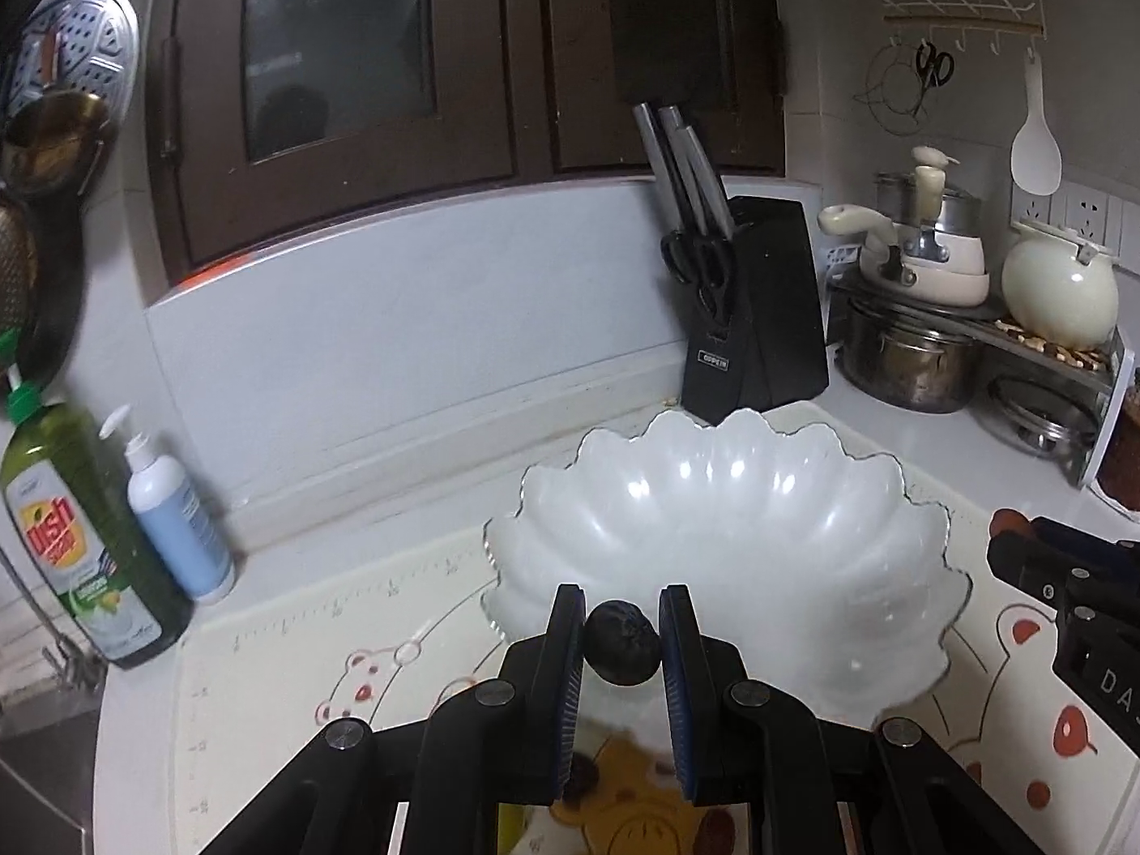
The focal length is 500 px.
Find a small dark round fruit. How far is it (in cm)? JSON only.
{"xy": [621, 644], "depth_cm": 11.2}
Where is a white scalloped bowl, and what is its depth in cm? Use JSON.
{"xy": [733, 506], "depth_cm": 38.0}
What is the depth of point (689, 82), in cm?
47.4
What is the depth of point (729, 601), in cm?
31.5
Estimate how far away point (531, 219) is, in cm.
40.8
